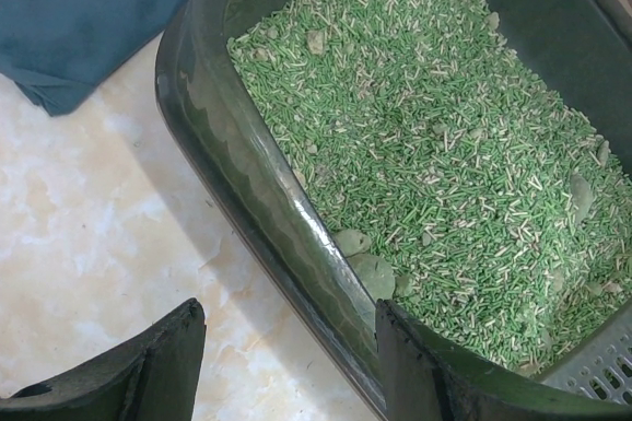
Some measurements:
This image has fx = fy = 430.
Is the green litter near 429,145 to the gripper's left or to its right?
right

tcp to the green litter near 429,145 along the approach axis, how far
around 153 mm

